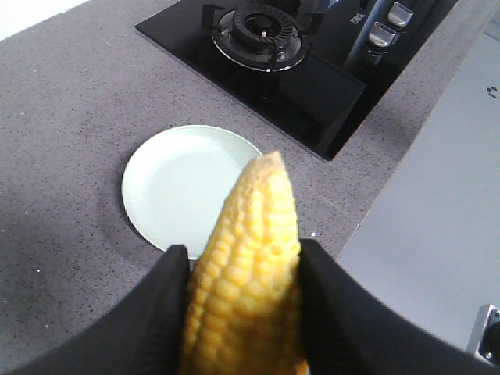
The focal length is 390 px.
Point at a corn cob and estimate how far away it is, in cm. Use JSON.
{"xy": [242, 330], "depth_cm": 9.8}
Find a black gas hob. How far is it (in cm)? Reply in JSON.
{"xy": [280, 55], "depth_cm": 68.0}
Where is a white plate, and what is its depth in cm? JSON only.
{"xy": [180, 177], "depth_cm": 51.5}
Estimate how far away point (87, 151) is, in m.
0.520
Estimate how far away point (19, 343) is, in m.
0.382
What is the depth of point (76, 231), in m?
0.455
